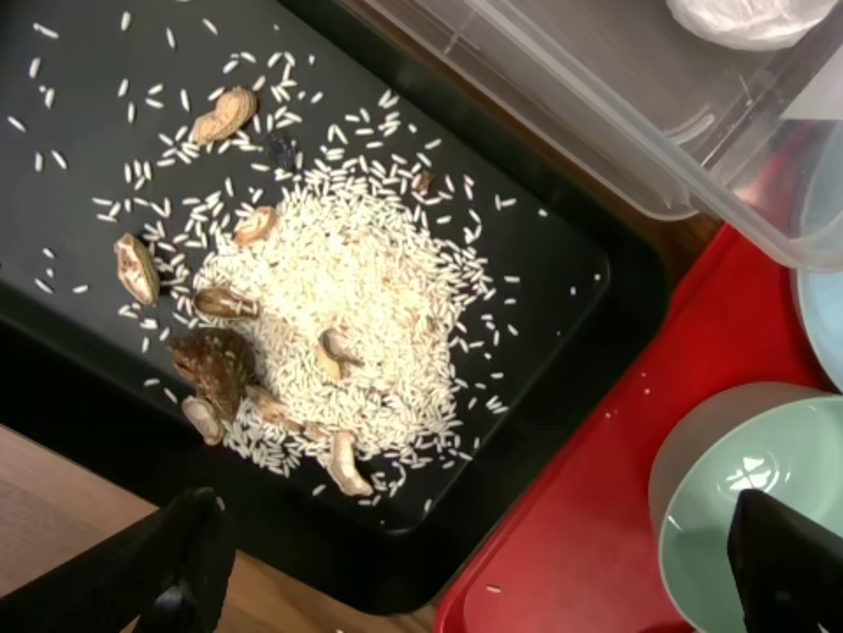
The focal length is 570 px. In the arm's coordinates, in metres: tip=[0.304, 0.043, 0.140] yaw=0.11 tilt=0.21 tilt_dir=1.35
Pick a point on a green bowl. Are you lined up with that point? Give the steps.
Green bowl: pixel (787, 440)
Going straight down, the gripper lands at: (455, 310)
Error right in the picture ≈ 0.154 m
Error up in the picture ≈ -0.064 m
Picture right, in the arm's axes = (cos(yaw), sin(yaw)) = (cos(0.11), sin(0.11)) = (0.994, 0.110)
Picture up, in the arm's axes = (-sin(yaw), cos(yaw)) = (-0.110, 0.994)
Move = error right · picture right + error up · picture up = 0.154 · (0.994, 0.110) + (-0.064) · (-0.110, 0.994) = (0.160, -0.047) m
Goal = tip + move = (0.304, 0.043) + (0.160, -0.047) = (0.464, -0.004) m
Length of the move = √(0.160² + (-0.047)²) = 0.167 m
Lined up (within 0.02 m)? 0.167 ≥ 0.02, so no
